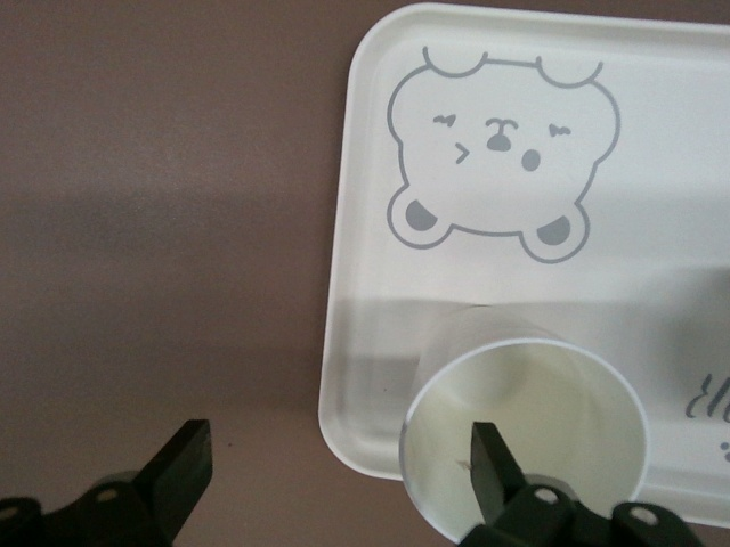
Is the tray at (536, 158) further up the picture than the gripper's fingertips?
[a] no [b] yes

[b] yes

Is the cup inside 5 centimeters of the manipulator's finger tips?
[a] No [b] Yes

[a] No

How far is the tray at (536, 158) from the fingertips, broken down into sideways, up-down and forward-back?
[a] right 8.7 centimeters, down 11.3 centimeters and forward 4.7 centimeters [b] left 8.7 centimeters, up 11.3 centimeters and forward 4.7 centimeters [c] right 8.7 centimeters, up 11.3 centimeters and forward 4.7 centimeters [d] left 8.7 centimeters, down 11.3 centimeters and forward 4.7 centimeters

[c] right 8.7 centimeters, up 11.3 centimeters and forward 4.7 centimeters

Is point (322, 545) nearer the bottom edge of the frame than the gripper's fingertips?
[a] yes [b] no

[a] yes

